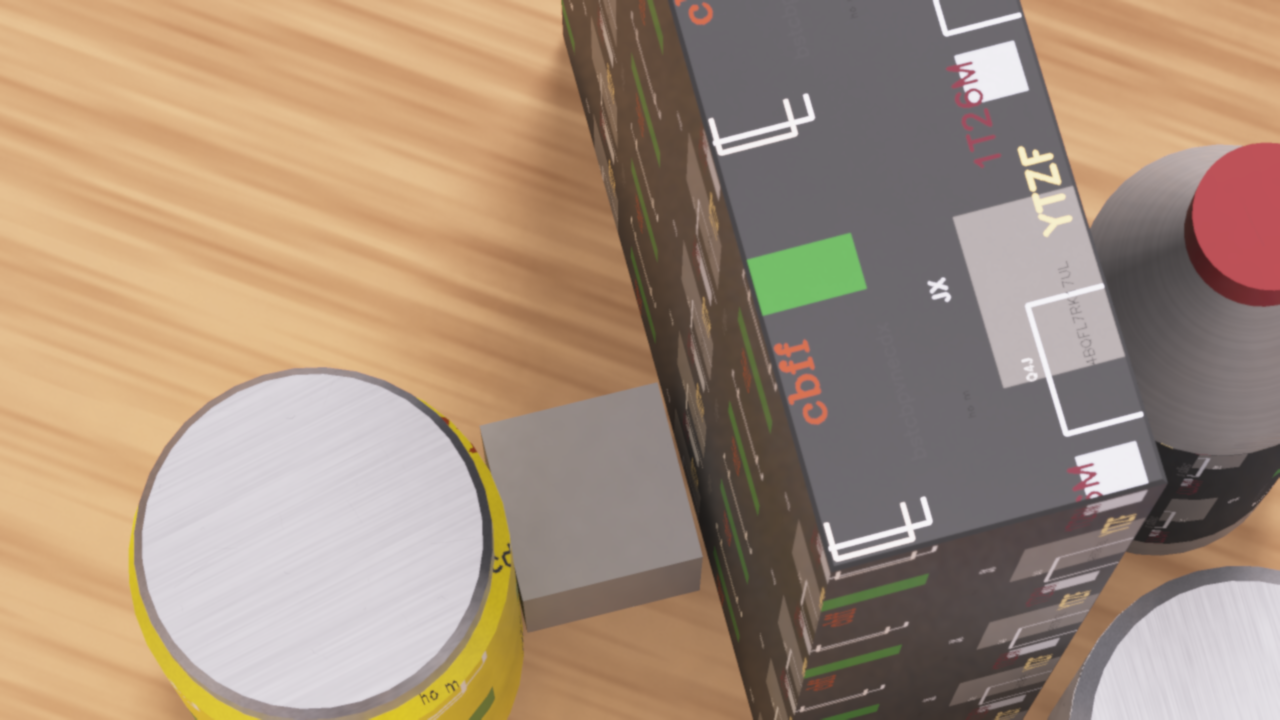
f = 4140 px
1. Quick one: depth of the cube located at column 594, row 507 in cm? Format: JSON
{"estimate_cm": 94.2}
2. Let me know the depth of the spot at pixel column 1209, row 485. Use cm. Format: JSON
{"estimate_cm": 90.4}
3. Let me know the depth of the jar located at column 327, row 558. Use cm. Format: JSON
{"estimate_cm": 84.3}
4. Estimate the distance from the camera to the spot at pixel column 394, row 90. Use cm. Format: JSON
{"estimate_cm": 100.9}
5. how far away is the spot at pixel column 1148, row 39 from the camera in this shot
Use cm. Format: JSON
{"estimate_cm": 101.3}
